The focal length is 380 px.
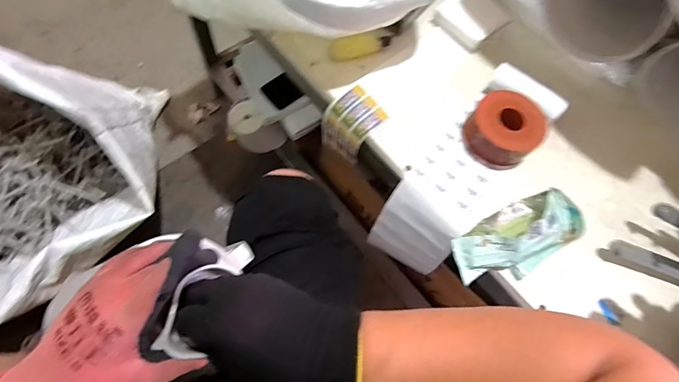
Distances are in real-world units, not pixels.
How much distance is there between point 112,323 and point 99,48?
4.211 feet

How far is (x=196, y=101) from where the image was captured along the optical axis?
47.14 inches

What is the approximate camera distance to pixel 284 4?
1.537 feet

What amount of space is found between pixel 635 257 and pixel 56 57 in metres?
1.555

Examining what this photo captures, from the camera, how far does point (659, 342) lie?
0.480 metres

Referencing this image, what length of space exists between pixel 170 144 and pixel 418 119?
34.22 inches

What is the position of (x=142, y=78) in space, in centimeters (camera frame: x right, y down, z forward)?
(-65.8, -37.6, 122.1)

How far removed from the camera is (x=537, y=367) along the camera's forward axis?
0.238m

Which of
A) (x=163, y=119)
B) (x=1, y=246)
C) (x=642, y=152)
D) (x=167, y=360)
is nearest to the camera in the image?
(x=167, y=360)

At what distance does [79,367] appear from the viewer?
0.244 m

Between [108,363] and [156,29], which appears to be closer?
[108,363]

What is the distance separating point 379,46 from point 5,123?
101.6 centimetres

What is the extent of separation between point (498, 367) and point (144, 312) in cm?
23.5

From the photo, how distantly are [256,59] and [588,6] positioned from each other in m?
0.628

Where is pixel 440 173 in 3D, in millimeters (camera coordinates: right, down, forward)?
(141, -25, 534)

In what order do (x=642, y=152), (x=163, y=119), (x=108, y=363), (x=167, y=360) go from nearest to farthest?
1. (x=108, y=363)
2. (x=167, y=360)
3. (x=642, y=152)
4. (x=163, y=119)

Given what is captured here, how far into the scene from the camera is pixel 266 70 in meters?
0.852

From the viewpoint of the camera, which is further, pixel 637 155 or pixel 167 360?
pixel 637 155

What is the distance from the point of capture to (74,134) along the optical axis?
91.6cm

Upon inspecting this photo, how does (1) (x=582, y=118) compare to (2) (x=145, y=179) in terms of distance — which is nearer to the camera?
(1) (x=582, y=118)

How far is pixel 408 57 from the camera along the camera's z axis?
1.967 ft

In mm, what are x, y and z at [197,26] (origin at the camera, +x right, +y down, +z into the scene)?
(-373, -430, 957)

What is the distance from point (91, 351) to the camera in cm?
24.7
